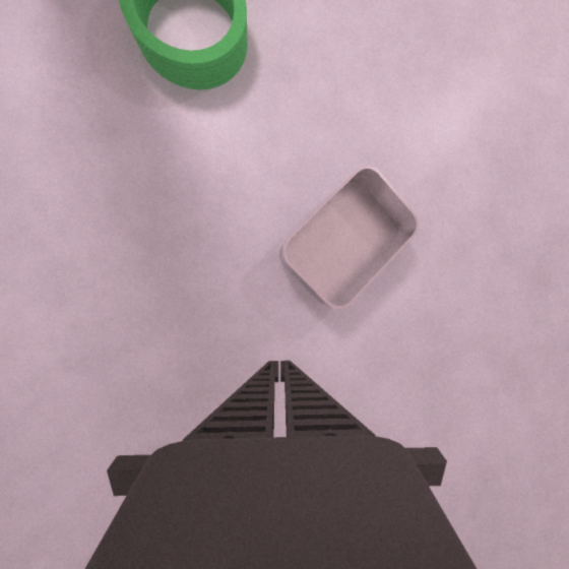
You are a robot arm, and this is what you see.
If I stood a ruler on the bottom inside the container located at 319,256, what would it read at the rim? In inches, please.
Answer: about 1 inch
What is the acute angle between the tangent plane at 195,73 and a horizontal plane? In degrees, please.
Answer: about 90 degrees
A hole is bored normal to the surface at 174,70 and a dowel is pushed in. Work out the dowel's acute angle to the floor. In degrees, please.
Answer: about 0 degrees
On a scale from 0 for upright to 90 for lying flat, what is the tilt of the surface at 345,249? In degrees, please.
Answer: about 90 degrees
